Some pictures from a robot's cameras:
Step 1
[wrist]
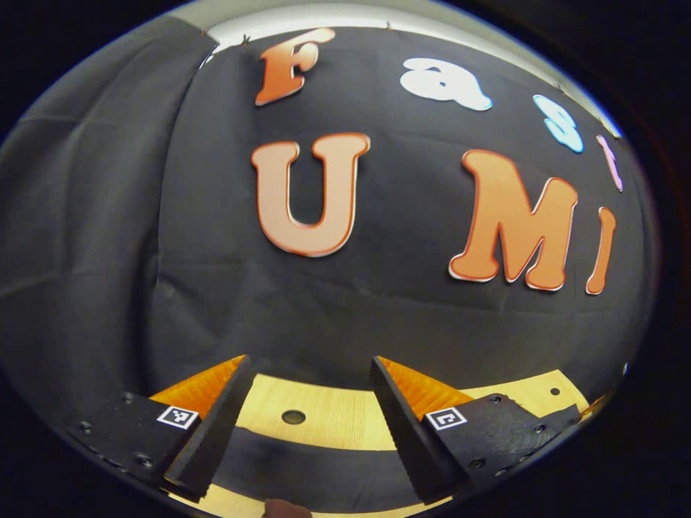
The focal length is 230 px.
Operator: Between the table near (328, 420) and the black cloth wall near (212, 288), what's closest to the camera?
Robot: The table, by the look of it.
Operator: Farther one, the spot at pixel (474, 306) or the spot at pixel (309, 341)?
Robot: The spot at pixel (309, 341), I'd say.
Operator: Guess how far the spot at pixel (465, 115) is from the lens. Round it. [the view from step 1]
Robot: Its depth is about 37 cm.
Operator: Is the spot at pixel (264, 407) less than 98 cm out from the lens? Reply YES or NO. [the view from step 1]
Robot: YES
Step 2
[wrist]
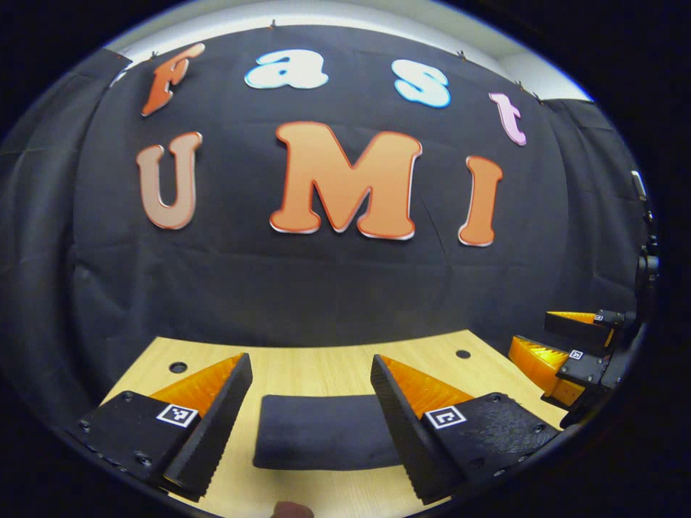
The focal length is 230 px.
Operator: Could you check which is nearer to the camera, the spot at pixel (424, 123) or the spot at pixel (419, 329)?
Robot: That's the spot at pixel (424, 123).
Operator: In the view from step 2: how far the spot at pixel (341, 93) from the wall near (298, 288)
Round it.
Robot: Best guess: 61 cm.
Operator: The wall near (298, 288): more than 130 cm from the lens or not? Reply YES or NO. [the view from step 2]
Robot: NO
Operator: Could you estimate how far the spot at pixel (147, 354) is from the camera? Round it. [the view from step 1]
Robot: The spot at pixel (147, 354) sits about 44 cm away.
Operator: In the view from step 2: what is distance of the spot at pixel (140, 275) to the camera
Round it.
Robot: Close to 49 cm.
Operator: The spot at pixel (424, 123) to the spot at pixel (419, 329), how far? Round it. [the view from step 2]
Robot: 66 cm or so.
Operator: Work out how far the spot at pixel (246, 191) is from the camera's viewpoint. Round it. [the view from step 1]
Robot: I'd estimate 49 cm.
